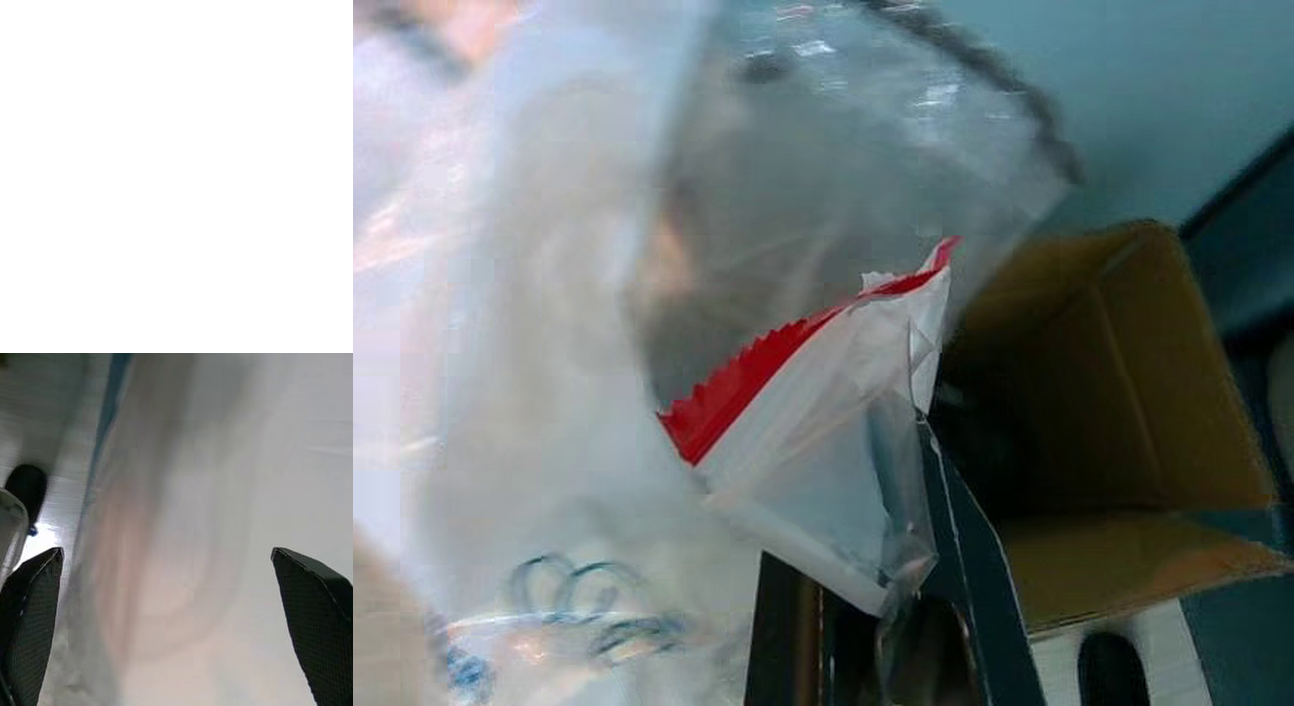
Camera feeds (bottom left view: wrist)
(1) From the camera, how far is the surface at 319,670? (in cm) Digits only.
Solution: 9.2
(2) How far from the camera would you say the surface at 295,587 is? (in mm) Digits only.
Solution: 104
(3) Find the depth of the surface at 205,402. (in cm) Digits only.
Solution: 21.9
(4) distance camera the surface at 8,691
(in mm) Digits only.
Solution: 68
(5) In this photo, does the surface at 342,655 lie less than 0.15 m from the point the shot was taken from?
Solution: yes
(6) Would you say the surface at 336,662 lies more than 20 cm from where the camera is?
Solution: no
